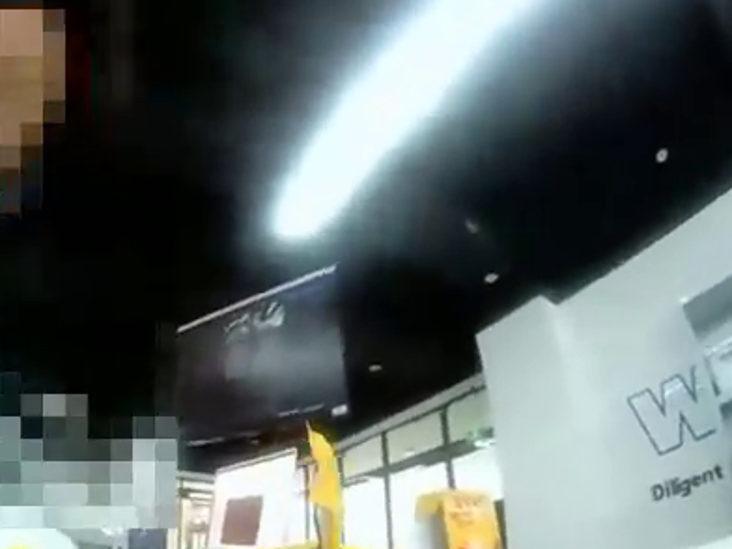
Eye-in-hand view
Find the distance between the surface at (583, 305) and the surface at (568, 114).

Close to 135 cm.

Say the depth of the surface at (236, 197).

Roughly 213 cm.

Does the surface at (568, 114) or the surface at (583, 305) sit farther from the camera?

The surface at (583, 305) is the more distant one.

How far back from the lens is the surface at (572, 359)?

Its depth is about 247 cm.

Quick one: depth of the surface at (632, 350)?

The surface at (632, 350) sits about 216 cm away.

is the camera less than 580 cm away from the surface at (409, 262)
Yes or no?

Yes

